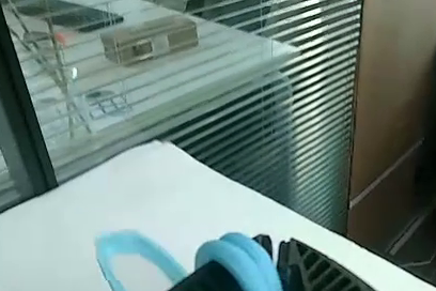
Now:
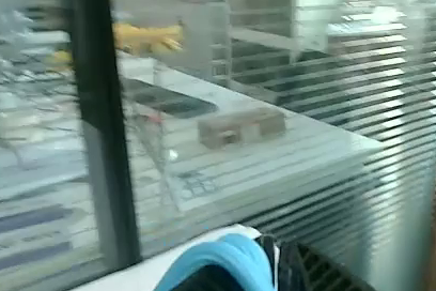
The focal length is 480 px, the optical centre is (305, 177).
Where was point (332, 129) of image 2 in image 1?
[246, 36]
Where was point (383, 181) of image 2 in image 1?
[300, 86]
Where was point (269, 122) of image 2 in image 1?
[179, 31]
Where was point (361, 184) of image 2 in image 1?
[279, 91]
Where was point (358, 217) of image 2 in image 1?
[278, 125]
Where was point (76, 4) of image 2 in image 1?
out of view
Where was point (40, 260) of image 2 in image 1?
out of view
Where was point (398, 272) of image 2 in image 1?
[322, 174]
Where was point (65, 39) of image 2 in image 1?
out of view
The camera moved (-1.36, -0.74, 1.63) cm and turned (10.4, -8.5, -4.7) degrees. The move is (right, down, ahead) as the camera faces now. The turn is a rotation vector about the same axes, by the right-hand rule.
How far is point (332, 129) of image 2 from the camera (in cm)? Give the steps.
Match in image 1: (246, 36)
Lens distortion: small
Without the rotation = (246, 36) rotated by (-10.4, 8.5, 4.7) degrees = (326, 126)
Disparity in x = 326 - 332 = -6 px, too small to triangulate
Depth ~ 95.7 cm
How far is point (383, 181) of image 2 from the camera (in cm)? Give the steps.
Match in image 1: (300, 86)
Lens distortion: small
Without the rotation = (300, 86) rotated by (-10.4, 8.5, 4.7) degrees = (375, 177)
Disparity in x = 375 - 383 = -8 px, too small to triangulate
Depth ~ 111.0 cm
